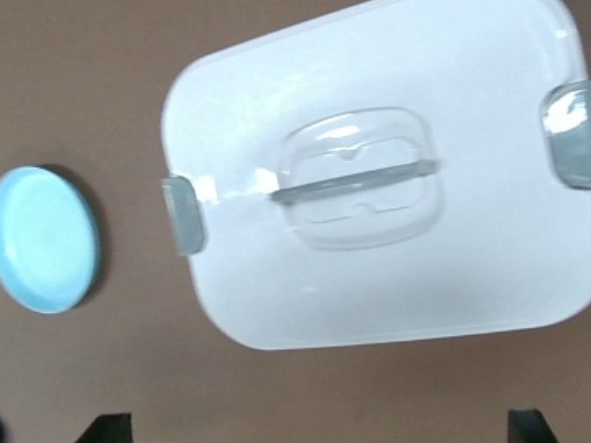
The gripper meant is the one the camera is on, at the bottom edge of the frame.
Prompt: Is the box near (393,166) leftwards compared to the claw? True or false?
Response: False.

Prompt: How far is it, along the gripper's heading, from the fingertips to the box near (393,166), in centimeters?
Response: 28.7 centimeters.

